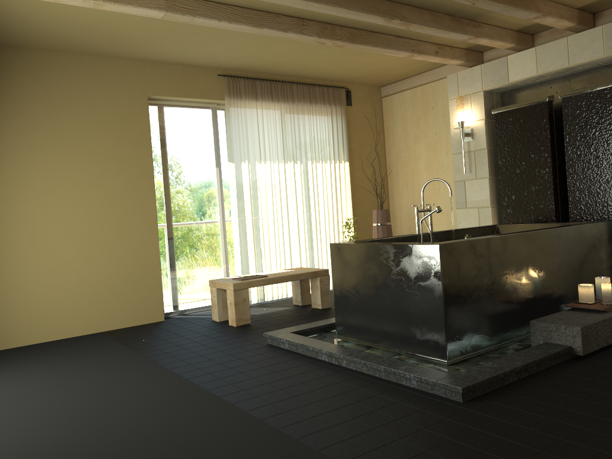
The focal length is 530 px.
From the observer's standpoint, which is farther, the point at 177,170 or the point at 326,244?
the point at 326,244

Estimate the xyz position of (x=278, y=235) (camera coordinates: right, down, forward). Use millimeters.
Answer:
(-327, 169, 6227)

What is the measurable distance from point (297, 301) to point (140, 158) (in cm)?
222

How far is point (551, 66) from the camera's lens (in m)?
4.98

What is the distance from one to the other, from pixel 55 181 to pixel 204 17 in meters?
2.13

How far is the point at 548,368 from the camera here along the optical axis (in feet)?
9.97

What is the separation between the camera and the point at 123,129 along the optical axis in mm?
5259

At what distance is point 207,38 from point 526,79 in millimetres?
3104

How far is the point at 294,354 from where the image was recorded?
3.76 m

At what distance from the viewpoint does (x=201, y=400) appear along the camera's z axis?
115 inches

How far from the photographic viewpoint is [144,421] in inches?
105

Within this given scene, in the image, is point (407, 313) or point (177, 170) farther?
point (177, 170)

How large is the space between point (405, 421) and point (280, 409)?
2.12 feet

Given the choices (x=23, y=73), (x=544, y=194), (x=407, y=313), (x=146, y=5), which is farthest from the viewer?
(x=544, y=194)

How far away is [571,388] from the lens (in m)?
2.70

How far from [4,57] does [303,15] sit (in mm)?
2665

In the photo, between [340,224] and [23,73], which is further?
[340,224]

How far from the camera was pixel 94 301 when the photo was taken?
199 inches

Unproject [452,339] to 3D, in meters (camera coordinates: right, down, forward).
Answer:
(0.88, 0.71, 3.19)

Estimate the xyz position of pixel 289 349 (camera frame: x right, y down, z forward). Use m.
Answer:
(-0.12, 0.94, 3.88)

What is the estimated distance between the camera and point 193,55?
534 centimetres

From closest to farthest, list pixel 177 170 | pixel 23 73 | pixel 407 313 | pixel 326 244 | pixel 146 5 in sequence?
pixel 407 313
pixel 146 5
pixel 23 73
pixel 177 170
pixel 326 244

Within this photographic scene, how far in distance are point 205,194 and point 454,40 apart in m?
3.12
